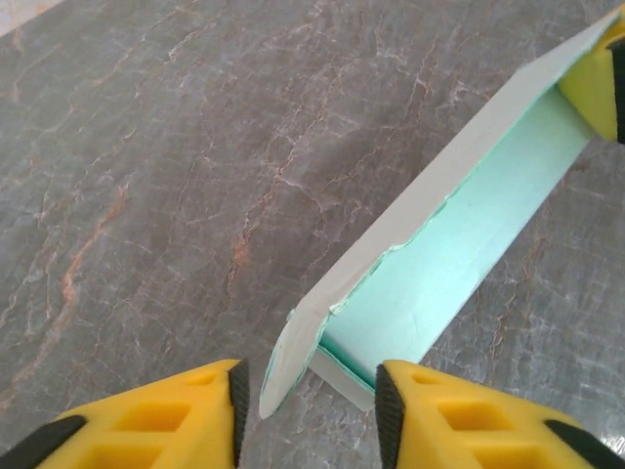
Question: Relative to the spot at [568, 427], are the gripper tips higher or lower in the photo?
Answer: higher

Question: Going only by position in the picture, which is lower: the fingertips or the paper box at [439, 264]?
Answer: the fingertips

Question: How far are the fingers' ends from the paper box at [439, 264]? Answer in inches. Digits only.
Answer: 2.7

